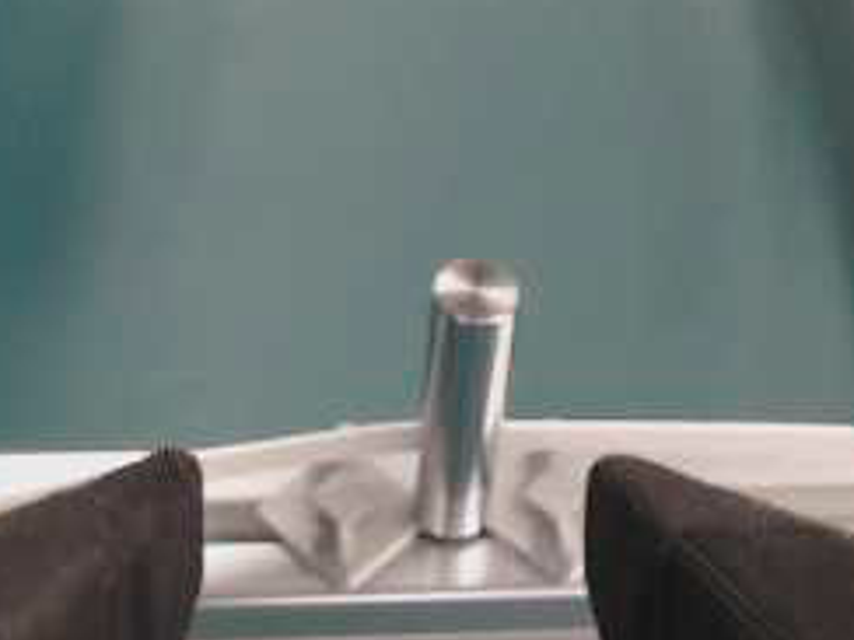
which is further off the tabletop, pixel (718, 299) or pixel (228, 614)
Pixel (228, 614).
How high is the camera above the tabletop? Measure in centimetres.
Approx. 30.7 cm.
